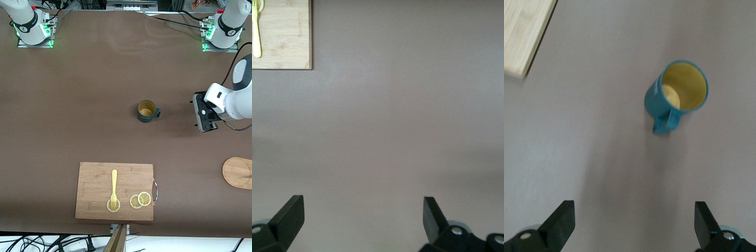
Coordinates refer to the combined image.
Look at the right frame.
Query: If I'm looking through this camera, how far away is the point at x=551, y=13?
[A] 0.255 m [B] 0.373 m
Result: B
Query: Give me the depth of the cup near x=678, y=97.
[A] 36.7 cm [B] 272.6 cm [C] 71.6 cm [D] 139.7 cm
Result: A
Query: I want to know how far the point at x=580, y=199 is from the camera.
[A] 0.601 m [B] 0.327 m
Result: B
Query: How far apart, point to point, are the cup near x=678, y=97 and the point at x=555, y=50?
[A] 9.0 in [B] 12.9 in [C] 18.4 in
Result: A
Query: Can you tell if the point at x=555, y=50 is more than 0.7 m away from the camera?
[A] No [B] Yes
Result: A
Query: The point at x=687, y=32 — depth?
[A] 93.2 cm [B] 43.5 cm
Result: B
